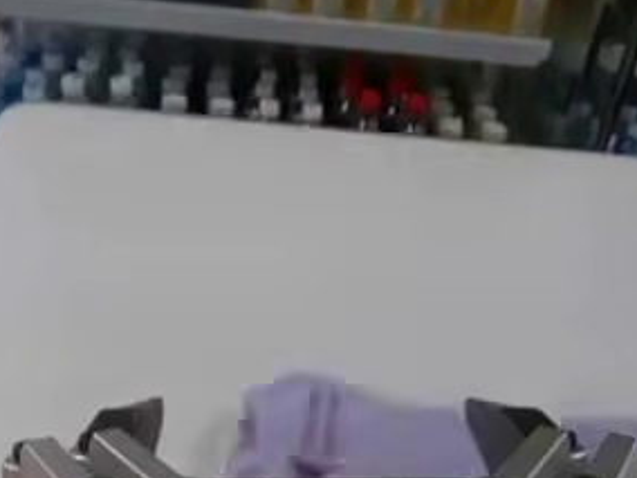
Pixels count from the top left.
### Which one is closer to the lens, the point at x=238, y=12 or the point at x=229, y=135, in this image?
the point at x=229, y=135

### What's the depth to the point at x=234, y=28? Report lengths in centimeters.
104.6 centimeters

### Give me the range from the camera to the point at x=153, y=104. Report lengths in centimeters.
118.0 centimeters

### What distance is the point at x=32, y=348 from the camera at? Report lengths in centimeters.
35.2 centimeters

